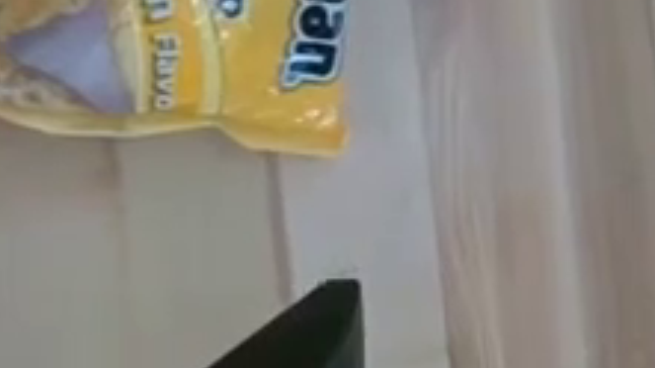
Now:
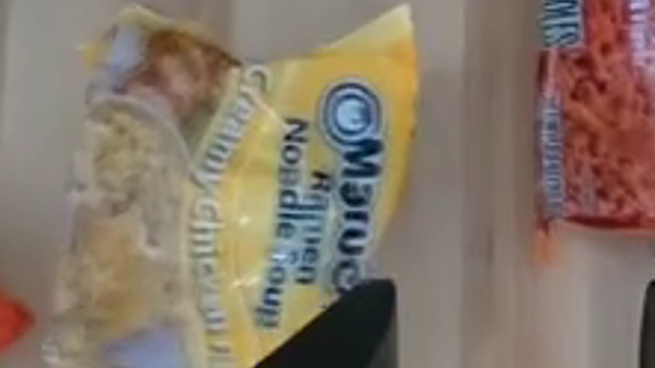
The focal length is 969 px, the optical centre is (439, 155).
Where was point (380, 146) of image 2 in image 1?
out of view
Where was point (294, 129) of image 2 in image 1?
out of view
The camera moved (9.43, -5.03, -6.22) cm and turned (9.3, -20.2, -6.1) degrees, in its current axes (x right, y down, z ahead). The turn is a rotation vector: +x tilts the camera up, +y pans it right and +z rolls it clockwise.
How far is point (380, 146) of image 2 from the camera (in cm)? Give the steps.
Match in image 1: out of view, so can't triangulate
Depth by eye ~ 30.9 cm
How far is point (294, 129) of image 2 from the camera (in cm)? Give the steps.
Match in image 1: out of view, so can't triangulate
Depth by eye ~ 30.9 cm
